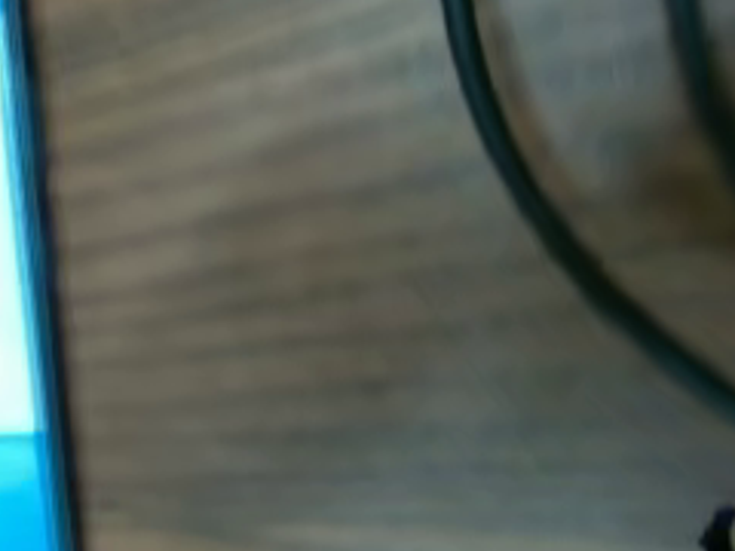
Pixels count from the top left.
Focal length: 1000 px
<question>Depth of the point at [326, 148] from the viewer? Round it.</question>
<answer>~17 centimeters</answer>
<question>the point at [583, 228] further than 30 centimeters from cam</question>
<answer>No</answer>
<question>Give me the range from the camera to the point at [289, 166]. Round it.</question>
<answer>~18 centimeters</answer>
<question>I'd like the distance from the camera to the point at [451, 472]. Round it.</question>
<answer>~18 centimeters</answer>
